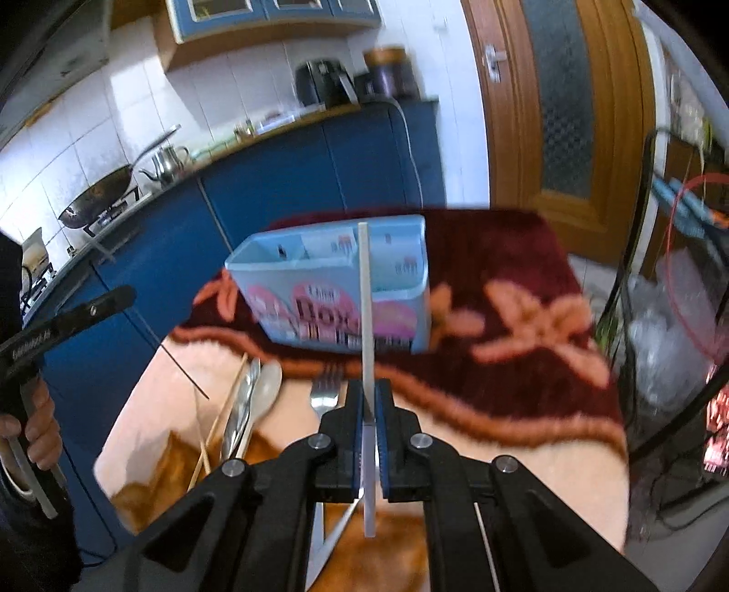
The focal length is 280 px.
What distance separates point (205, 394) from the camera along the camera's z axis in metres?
0.276

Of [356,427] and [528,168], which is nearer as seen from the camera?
[356,427]

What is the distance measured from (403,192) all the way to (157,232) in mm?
1075

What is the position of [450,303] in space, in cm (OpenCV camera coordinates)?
(9.4, -1.4, 29.9)

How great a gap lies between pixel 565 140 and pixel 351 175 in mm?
983

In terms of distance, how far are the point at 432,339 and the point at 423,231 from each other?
4.41 inches

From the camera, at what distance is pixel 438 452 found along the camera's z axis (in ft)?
0.234

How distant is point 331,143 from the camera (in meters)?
0.863

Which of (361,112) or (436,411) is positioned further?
(361,112)

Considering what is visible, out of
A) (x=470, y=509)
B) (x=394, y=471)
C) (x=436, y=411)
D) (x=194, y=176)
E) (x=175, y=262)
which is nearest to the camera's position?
(x=470, y=509)

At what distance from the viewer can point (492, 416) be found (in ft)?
0.643

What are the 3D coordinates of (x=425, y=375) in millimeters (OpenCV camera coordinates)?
(53, 53, 240)

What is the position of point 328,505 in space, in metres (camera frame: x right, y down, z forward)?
(-0.028, 0.141, 0.173)

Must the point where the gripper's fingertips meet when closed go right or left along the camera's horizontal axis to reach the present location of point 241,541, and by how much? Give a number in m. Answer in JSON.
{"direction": "left", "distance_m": 0.032}

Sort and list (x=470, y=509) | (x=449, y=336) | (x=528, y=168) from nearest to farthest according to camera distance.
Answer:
(x=470, y=509)
(x=449, y=336)
(x=528, y=168)

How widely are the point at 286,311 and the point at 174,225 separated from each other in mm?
614

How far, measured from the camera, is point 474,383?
220mm

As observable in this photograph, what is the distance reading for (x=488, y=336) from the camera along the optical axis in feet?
0.887

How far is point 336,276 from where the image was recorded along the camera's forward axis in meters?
0.214

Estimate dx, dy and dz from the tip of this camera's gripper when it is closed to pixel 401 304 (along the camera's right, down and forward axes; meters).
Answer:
(0.027, -0.046, 0.094)

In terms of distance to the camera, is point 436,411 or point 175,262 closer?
point 436,411

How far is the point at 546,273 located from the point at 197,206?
81.4cm

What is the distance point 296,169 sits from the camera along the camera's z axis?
0.816 m

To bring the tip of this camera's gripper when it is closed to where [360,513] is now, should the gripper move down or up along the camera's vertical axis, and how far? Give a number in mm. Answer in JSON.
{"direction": "down", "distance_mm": 106}

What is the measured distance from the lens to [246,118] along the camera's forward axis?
3.229 feet

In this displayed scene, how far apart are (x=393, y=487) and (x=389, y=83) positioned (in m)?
1.502

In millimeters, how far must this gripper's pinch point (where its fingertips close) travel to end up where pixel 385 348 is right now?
138
